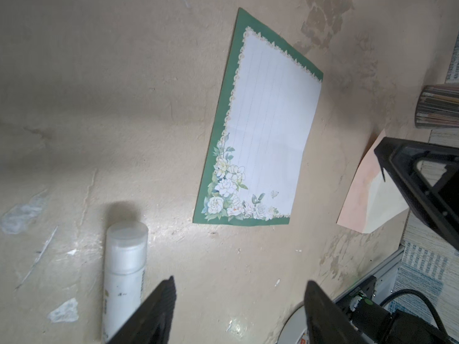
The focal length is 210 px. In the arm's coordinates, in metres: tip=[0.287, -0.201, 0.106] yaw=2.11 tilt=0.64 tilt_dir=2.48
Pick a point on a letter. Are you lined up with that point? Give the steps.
Letter: at (266, 149)
Spot straight below the gripper: (168, 217)
Error right in the image ~ 0.101 m
Error up in the image ~ 0.044 m
Image right, in the arm's axes = (cos(yaw), sin(yaw)) = (cos(2.11), sin(2.11)) = (-0.513, 0.858)
Image up, in the arm's axes = (-sin(yaw), cos(yaw)) = (-0.858, -0.513)
Move = error right * image right + error up * image up = 0.101 * (-0.513, 0.858) + 0.044 * (-0.858, -0.513) = (-0.090, 0.064) m
Target = tip + move = (0.287, -0.201) + (-0.090, 0.064) = (0.197, -0.137) m
Distance to move = sqrt((-0.090)**2 + 0.064**2) = 0.110 m
Lined up (within 0.02 m)? 0.110 >= 0.02, so no
